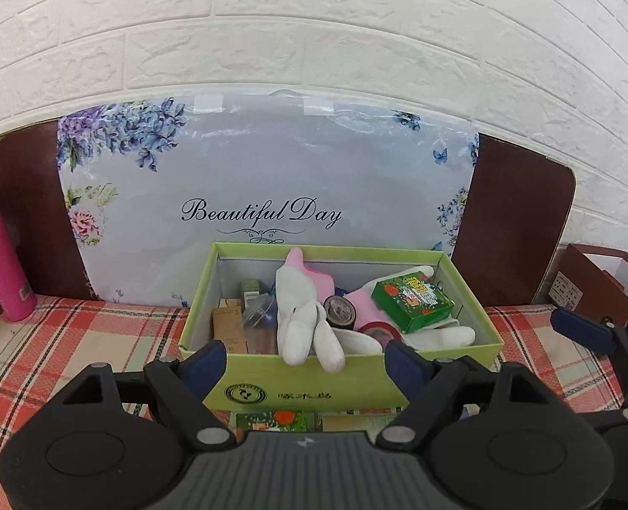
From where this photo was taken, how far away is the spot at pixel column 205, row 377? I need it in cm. 11.0 centimetres
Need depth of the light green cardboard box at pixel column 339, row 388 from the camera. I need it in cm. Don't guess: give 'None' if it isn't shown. 24.3 centimetres
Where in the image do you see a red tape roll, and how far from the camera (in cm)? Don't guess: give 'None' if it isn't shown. column 377, row 331, 26.1 centimetres
